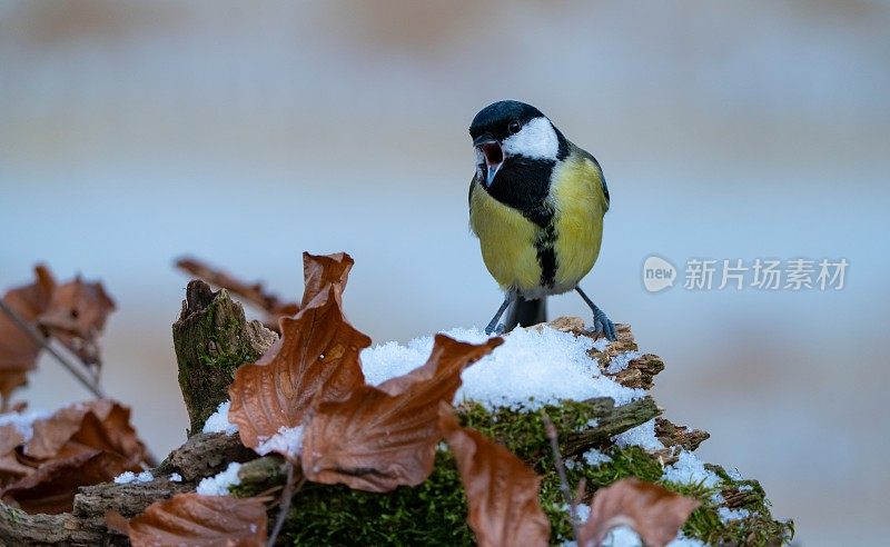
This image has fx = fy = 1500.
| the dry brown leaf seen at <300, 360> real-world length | 7.4cm. |
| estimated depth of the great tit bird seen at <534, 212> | 80.3cm. |
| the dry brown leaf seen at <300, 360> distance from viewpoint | 52.3cm. |
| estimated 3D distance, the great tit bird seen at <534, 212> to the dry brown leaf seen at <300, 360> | 30.3cm. |
